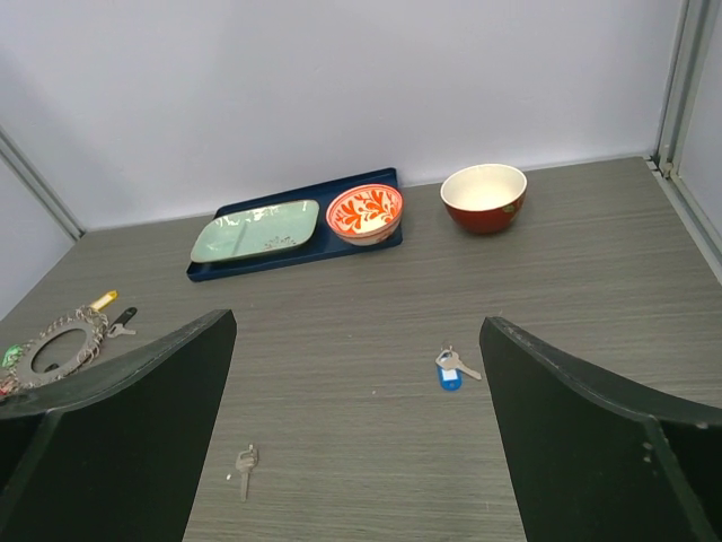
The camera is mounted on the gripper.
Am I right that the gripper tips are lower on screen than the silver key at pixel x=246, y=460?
no
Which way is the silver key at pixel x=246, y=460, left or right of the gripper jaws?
left
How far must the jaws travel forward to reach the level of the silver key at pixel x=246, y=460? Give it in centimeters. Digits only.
6.0
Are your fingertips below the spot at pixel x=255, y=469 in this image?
no
